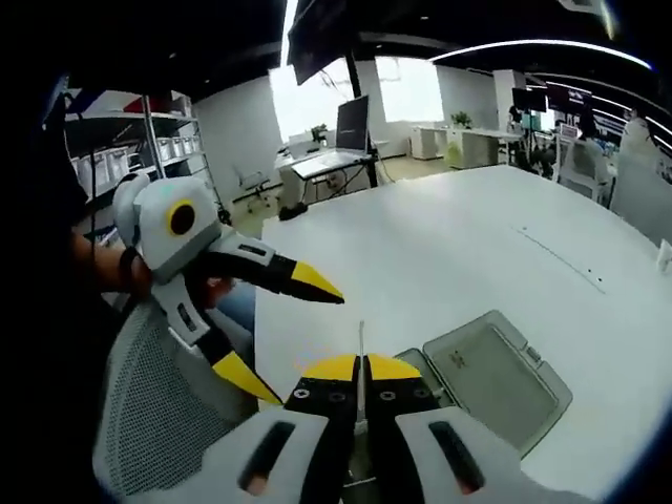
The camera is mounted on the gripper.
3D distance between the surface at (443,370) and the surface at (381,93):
5.09 meters
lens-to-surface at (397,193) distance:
0.69 meters
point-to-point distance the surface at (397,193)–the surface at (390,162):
4.11 meters
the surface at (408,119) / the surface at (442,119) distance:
0.90 meters
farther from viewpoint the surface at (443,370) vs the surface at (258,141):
the surface at (258,141)
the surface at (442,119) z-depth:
4.24 meters
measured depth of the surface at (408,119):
4.16 meters
